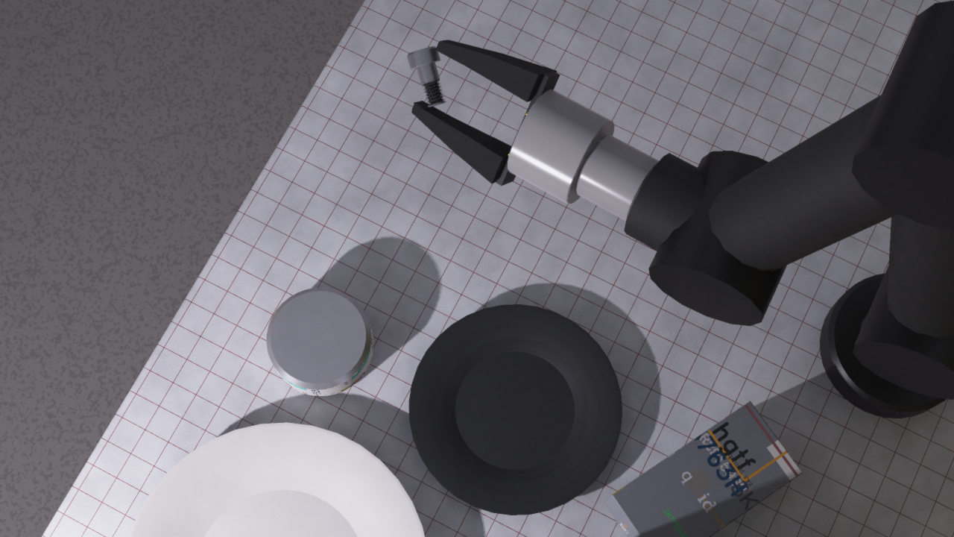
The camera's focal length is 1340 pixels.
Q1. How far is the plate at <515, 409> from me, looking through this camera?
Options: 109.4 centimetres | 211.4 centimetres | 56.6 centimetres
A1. 109.4 centimetres

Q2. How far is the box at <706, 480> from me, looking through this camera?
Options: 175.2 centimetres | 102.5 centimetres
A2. 102.5 centimetres

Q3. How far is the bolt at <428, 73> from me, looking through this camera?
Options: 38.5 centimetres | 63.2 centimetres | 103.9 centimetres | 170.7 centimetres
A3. 103.9 centimetres

